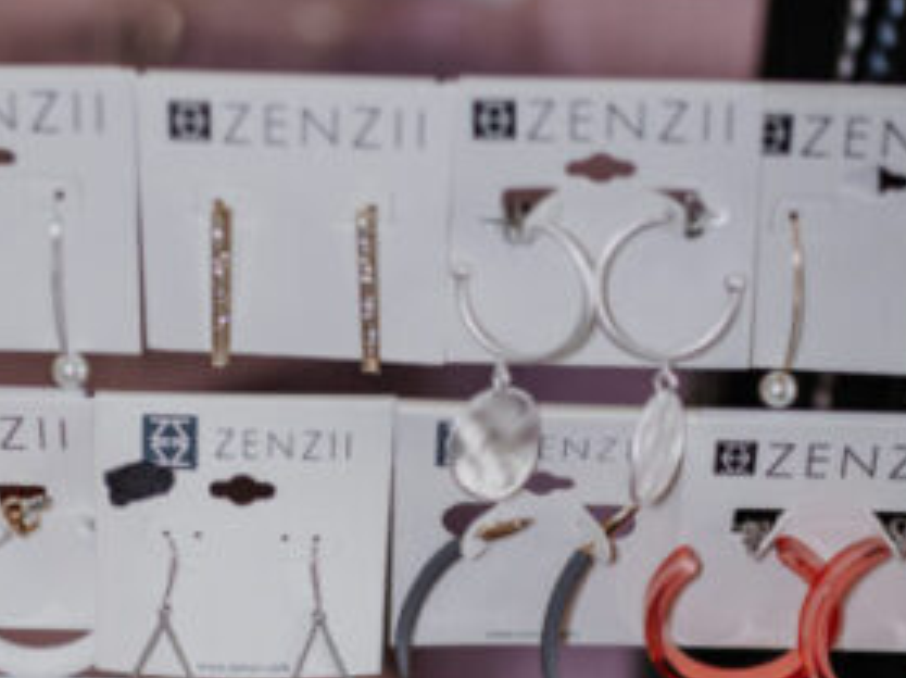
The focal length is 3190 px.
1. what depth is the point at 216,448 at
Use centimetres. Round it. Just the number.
64
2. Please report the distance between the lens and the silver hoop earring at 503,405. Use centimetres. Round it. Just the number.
63
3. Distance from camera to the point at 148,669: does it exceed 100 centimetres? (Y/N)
N
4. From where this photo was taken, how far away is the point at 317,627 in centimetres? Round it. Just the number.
66
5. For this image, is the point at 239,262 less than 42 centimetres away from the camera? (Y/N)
N
